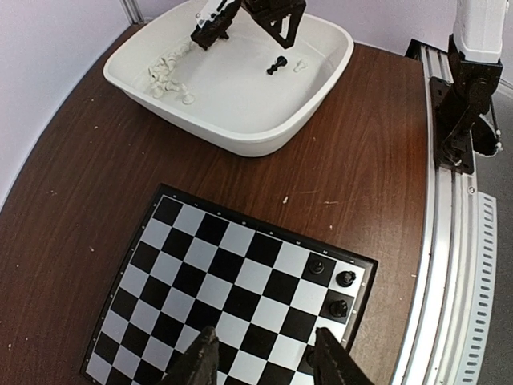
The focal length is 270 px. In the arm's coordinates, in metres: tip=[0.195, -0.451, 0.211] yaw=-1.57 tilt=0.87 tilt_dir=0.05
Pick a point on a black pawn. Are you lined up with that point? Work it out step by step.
Black pawn: at (280, 62)
Where the gripper would land if it went straight down: (276, 327)
Error right in the image ≈ 0.014 m
Error up in the image ≈ 0.391 m
Image right, in the arm's axes = (cos(yaw), sin(yaw)) = (cos(-1.57), sin(-1.57)) = (0.001, -1.000)
Image up, in the arm's axes = (-sin(yaw), cos(yaw)) = (1.000, 0.001)
Move = error right · image right + error up · image up = 0.014 · (0.001, -1.000) + 0.391 · (1.000, 0.001) = (0.391, -0.014) m
New position = tip + move = (0.195, -0.451) + (0.391, -0.014) = (0.586, -0.465) m
Distance to move = √(0.391² + (-0.014)²) = 0.391 m
Lined up (within 0.02 m)? 0.391 ≥ 0.02, so no
